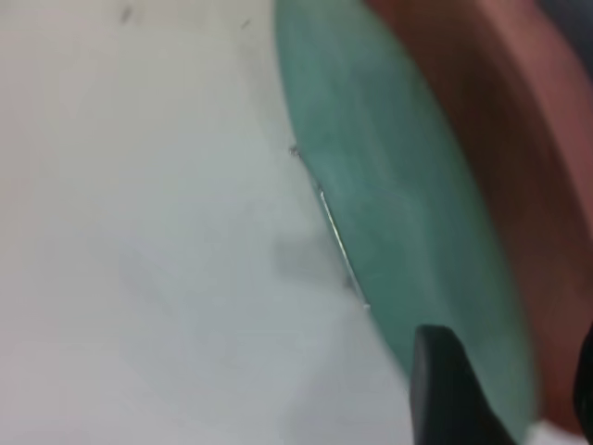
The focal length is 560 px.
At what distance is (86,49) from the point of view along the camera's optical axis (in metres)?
0.321

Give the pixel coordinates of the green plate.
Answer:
(389,185)

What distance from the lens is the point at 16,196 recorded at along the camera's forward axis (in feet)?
1.092

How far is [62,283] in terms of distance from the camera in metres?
0.341

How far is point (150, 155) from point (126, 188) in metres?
0.025

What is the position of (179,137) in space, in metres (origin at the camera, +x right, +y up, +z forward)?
(-0.065, 0.052, 0.329)

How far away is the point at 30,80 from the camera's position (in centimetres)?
32.3

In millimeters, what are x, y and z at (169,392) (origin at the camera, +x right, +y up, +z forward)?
(-76, -103, 352)

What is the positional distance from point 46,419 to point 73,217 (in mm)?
130

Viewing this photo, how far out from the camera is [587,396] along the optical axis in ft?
0.405

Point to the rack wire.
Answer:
(336,235)

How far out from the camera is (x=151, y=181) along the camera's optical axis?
332 mm

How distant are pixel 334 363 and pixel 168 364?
10.3 cm

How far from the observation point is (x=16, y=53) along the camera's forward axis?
0.320 meters

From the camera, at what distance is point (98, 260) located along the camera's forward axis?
33.9 cm

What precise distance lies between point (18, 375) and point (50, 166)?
0.131 metres
